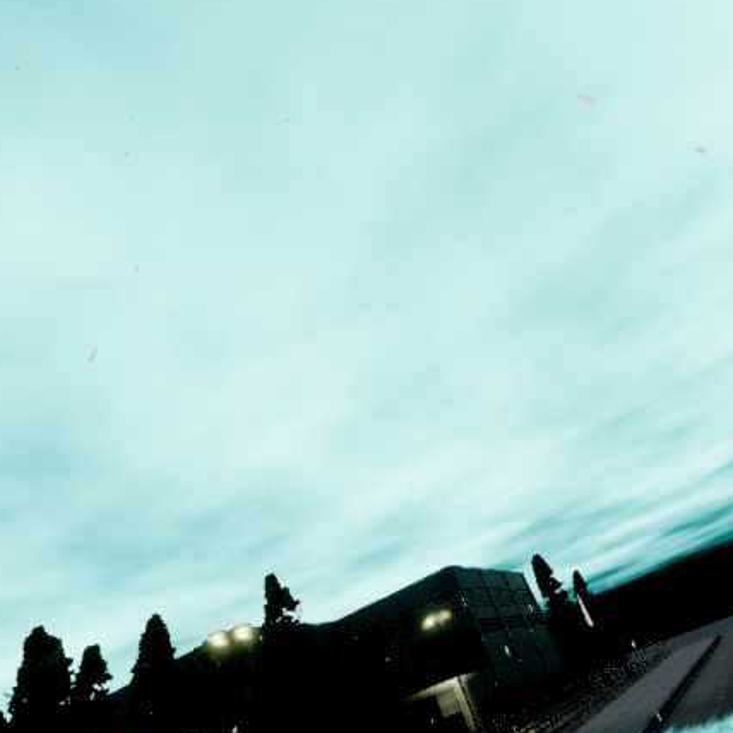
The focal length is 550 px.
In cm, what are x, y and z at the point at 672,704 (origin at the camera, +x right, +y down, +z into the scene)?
(1655, 1854, 2946)

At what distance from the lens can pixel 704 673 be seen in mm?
38538

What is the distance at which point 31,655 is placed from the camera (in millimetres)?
36947

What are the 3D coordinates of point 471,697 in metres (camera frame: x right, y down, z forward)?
(8.63, 27.73, 44.30)

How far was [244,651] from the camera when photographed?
39278 millimetres

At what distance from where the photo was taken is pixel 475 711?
4348 cm

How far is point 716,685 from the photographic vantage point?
101 ft

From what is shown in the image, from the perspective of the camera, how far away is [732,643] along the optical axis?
183 feet

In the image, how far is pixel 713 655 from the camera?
50329 mm

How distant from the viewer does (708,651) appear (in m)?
54.0

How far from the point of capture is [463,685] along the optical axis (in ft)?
145

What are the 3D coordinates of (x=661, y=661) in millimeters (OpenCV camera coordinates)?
(34804, 35295, 64398)
